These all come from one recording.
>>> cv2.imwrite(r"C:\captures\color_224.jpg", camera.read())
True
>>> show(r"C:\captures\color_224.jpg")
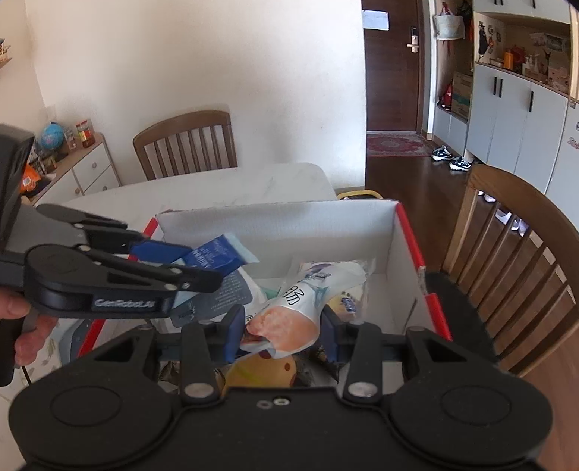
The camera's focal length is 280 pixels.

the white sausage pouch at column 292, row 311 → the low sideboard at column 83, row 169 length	130 centimeters.
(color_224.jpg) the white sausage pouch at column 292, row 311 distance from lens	14 centimeters.
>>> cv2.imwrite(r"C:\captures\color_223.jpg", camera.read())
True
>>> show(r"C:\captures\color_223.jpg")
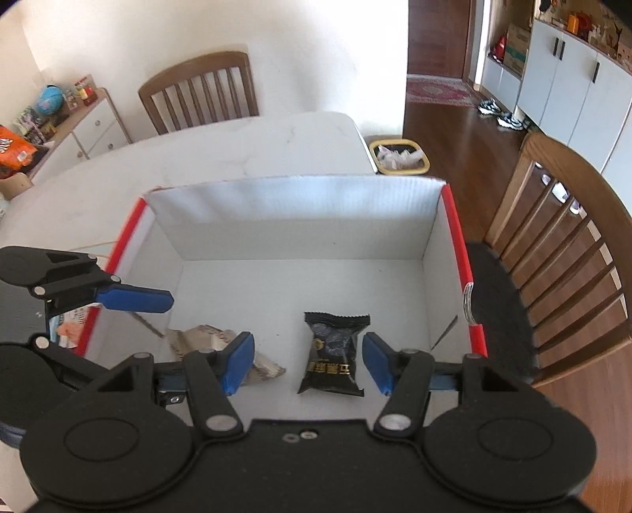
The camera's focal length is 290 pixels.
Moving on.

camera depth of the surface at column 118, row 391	7 centimeters.
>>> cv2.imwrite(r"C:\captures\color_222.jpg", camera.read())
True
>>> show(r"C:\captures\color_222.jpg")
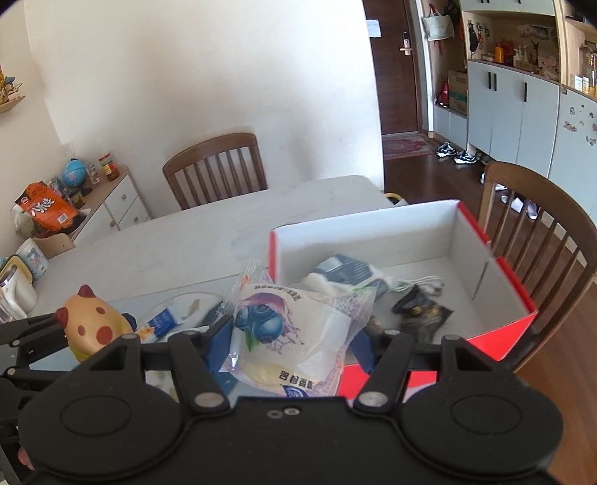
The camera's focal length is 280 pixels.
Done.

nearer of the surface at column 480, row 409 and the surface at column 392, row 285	The surface at column 480, row 409.
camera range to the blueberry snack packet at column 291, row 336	12 centimeters.
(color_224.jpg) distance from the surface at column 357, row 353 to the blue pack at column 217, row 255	17 centimeters.
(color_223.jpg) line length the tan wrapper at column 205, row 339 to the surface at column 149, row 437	19 centimeters.
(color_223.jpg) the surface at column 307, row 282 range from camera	30 centimeters.
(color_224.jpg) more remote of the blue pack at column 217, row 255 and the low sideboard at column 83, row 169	The low sideboard.
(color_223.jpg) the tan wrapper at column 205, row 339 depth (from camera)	22 centimeters.
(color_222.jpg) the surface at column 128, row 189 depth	120 centimeters.
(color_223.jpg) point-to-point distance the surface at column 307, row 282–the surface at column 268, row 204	9 centimeters.
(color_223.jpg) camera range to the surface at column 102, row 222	41 centimeters.
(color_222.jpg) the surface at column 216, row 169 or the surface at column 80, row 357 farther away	The surface at column 216, row 169.
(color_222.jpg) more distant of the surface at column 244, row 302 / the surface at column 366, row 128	The surface at column 366, row 128.
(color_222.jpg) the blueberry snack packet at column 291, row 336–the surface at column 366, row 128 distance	135 centimeters.
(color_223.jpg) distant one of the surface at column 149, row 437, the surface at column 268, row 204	The surface at column 268, row 204.
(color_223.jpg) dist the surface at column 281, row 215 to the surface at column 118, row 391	22 centimeters.
